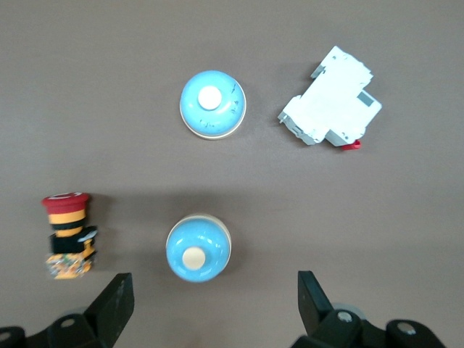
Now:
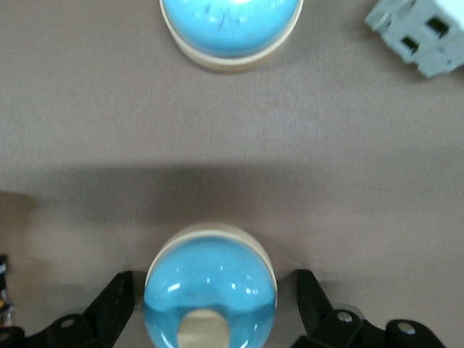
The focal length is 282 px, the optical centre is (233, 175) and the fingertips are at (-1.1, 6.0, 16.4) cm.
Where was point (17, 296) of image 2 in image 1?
[100, 248]
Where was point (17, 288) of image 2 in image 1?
[100, 244]
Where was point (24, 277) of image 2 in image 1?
[104, 237]
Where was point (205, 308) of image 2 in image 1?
[195, 246]
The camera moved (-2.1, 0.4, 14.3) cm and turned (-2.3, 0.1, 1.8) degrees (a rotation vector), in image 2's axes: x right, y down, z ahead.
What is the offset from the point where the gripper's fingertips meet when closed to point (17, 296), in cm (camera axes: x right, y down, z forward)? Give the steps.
In image 1: (100, 248)
Lens distortion: small
With the camera's turn undone = (100, 248) rotated by (2.3, -0.1, -1.8) degrees = (103, 240)
Parallax in x = 103 - 17 = 86 px
Pixels from centre = 103 - 233 = -130 px
Depth = (focal length * move right - pixels from centre * move ahead) / parallax = (282 * (-2.1) - (-130) * 14.3) / 86 = (-592.2 - (-1859)) / 86 = 1266.8 / 86 = 14.7 cm
Right of the camera ~ -11.4 cm
Down from the camera ~ 6.5 cm
From the fingertips = (right, down, depth) - fingertips = (-11.4, 6.5, 14.7) - (-1.1, 6.0, 16.4) = (-10.3, 0.5, -1.7) cm
Between the fingers? no
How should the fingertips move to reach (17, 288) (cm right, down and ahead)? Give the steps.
In image 1: (100, 244)
Lens distortion: small
With the camera's turn undone = (100, 244) rotated by (2.3, -0.1, -1.8) degrees = (103, 236)
Parallax in x = 103 - 17 = 86 px
Pixels from centre = 103 - 233 = -130 px
Depth = (focal length * move right - pixels from centre * move ahead) / parallax = (282 * (-2.1) - (-130) * 14.3) / 86 = (-592.2 - (-1859)) / 86 = 1266.8 / 86 = 14.7 cm
Right of the camera ~ -11.4 cm
Down from the camera ~ 6.1 cm
From the fingertips = (right, down, depth) - fingertips = (-11.4, 6.1, 14.7) - (-1.1, 6.0, 16.4) = (-10.3, 0.1, -1.7) cm
Between the fingers? no
